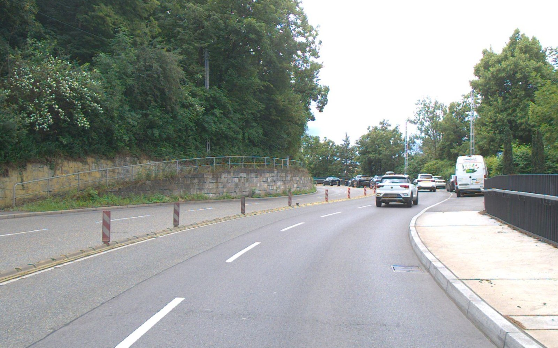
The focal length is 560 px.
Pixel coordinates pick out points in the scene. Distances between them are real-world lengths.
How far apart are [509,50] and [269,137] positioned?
83.4 ft

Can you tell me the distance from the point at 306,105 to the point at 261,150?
11549 millimetres

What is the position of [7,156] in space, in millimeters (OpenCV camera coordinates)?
(-10839, -651, 22541)

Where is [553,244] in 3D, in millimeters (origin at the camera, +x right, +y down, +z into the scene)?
(5383, 1312, 11001)

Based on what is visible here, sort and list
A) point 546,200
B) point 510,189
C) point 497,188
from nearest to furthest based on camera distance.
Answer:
point 546,200 → point 510,189 → point 497,188

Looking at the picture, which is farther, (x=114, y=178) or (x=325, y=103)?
(x=325, y=103)

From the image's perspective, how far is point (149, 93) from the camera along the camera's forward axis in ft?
98.2

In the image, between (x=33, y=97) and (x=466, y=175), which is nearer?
(x=33, y=97)

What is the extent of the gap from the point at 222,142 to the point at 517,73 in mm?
29265

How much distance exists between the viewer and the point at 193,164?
35101 millimetres

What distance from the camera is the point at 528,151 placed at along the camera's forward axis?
33.9 m

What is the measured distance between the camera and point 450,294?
754 centimetres

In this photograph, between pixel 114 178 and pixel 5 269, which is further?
pixel 114 178

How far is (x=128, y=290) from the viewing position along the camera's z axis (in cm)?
751

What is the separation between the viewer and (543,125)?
16.0 metres

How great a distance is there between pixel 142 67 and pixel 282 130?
66.5 ft

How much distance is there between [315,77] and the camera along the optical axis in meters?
46.2

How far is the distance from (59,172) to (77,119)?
239 centimetres

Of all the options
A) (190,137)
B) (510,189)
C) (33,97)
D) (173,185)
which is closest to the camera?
(510,189)

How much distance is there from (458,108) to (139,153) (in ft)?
168

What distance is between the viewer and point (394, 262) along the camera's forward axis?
1028 cm

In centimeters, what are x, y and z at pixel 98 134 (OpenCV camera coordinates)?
(-860, -182, 2689)

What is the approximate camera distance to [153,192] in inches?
1124
